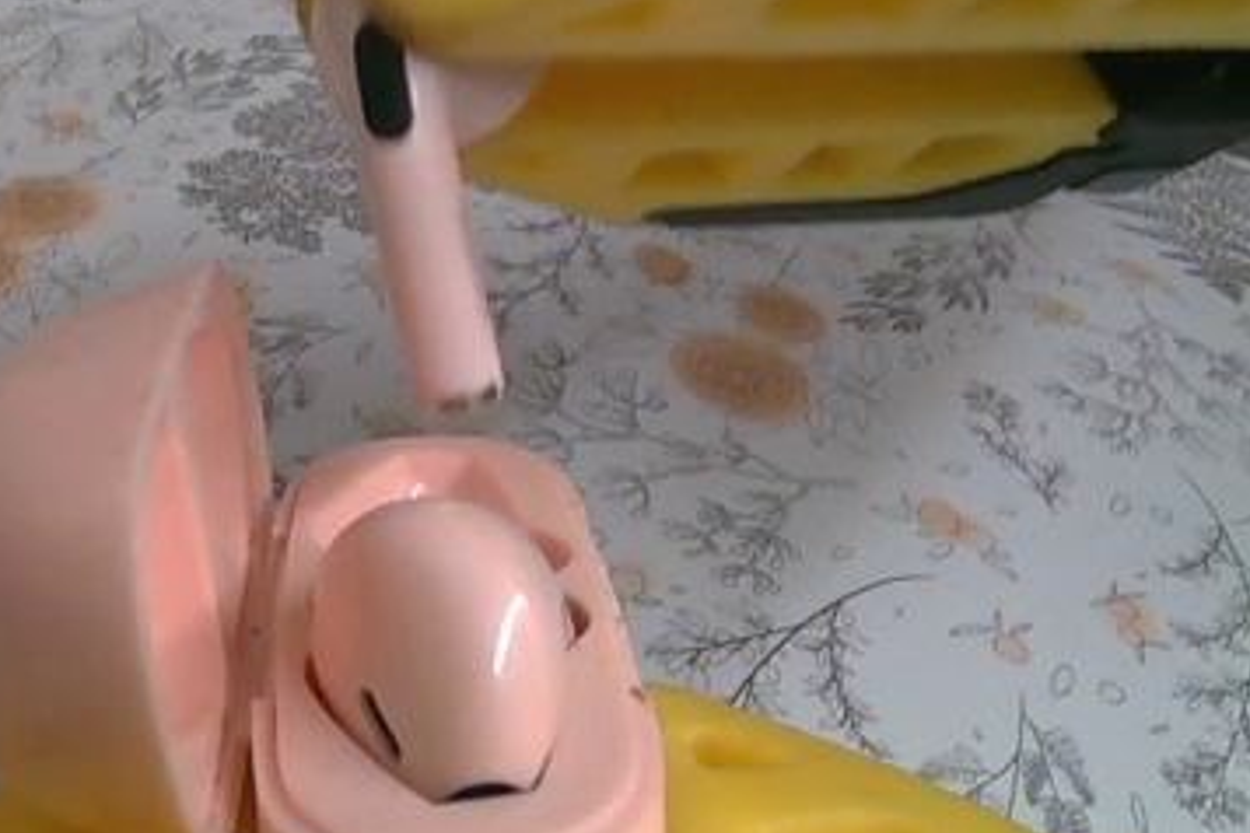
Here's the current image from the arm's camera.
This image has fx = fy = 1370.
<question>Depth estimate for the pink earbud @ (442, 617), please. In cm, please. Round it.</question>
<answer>6</answer>
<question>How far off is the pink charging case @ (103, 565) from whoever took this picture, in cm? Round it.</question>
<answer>6</answer>
